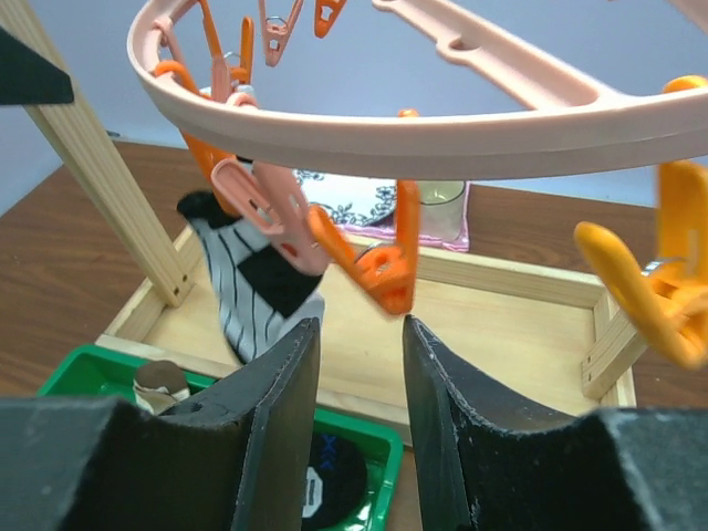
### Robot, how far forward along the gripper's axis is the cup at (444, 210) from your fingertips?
34.4 centimetres

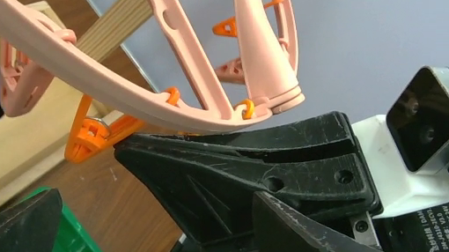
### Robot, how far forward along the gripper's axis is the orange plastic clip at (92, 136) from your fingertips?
3.2 centimetres

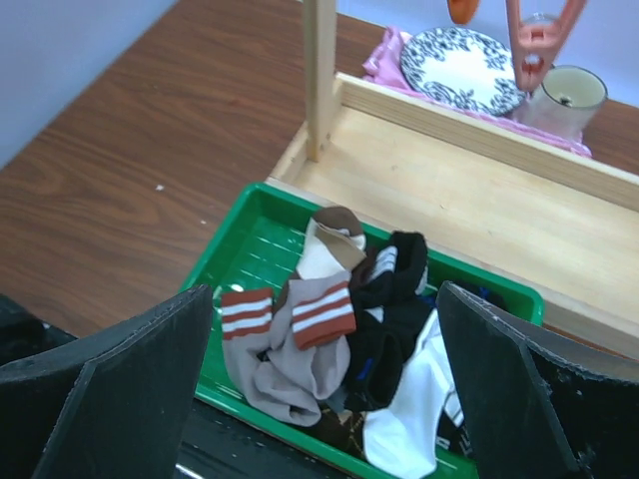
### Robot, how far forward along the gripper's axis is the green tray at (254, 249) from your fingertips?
23.9 centimetres

